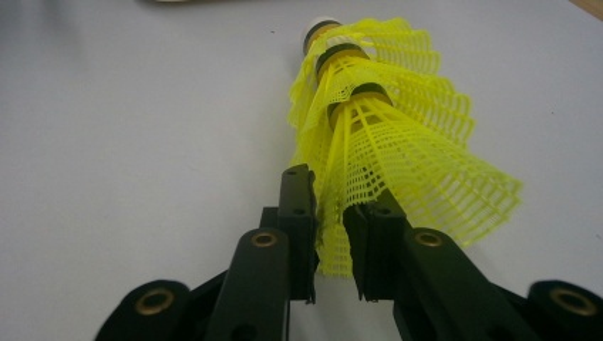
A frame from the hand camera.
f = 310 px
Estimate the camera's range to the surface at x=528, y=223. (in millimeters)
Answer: Roughly 138 millimeters.
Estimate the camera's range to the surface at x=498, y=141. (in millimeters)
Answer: Roughly 164 millimeters.
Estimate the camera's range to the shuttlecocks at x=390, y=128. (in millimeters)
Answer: Roughly 85 millimeters.
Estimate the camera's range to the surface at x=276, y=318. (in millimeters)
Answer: Roughly 49 millimeters.
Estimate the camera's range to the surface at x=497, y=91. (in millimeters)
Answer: Roughly 187 millimeters.
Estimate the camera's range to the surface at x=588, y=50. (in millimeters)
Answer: Roughly 223 millimeters.
